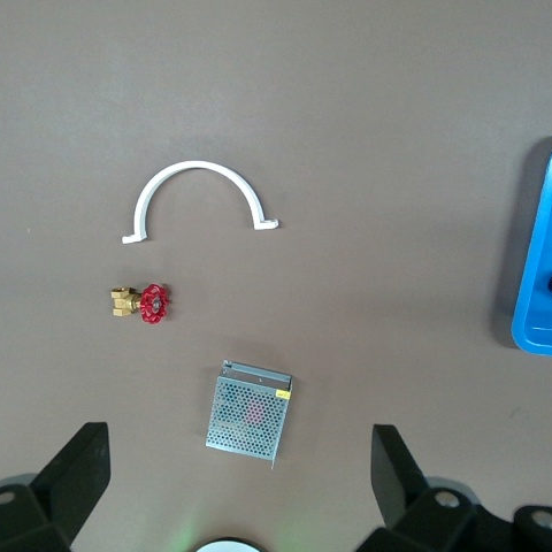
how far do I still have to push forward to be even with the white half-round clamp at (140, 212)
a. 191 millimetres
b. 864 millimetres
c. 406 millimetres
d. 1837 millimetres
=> c. 406 millimetres
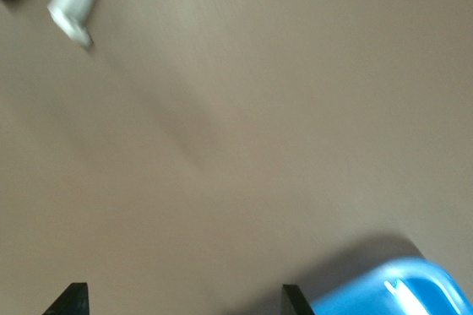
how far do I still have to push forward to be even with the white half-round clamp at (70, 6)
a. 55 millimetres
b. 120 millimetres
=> b. 120 millimetres
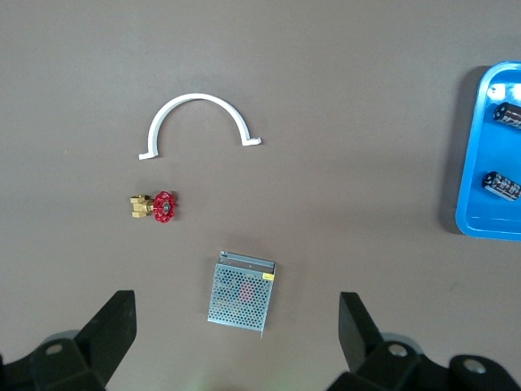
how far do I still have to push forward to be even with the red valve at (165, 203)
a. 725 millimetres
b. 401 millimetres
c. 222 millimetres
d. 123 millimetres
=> b. 401 millimetres
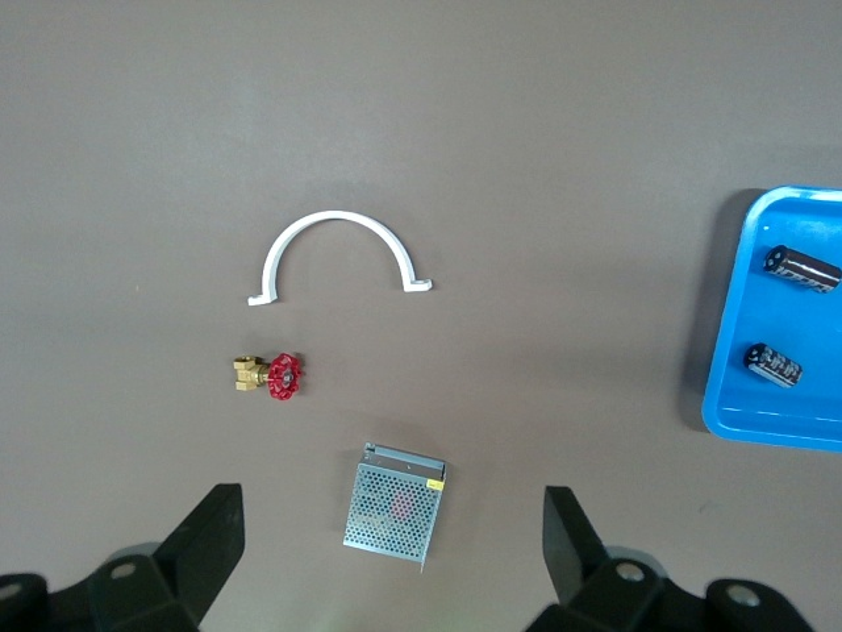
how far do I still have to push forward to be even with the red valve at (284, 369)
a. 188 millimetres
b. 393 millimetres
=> b. 393 millimetres
